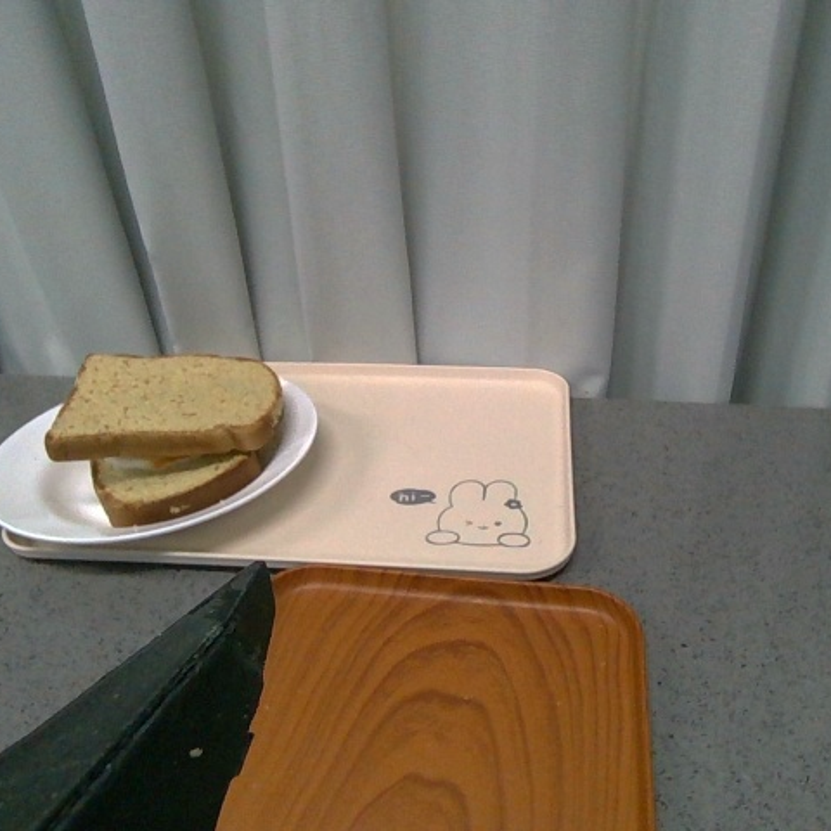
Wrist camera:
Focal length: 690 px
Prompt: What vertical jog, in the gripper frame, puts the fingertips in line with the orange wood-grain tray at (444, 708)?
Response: down by 226 mm

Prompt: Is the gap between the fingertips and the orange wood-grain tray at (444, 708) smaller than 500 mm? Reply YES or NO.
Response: YES

